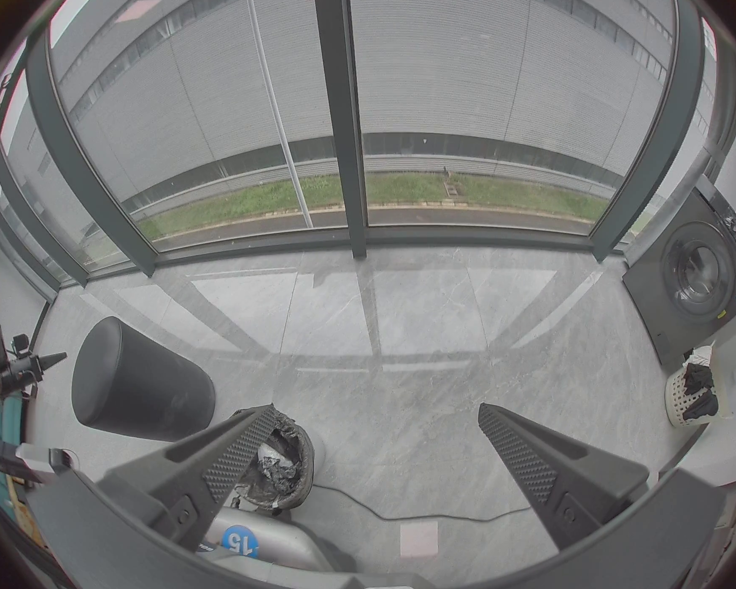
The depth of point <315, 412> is 665mm.
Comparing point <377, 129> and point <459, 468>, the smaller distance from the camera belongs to point <459, 468>.
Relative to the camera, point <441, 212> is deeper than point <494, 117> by 392mm.
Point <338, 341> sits 805mm from the camera.
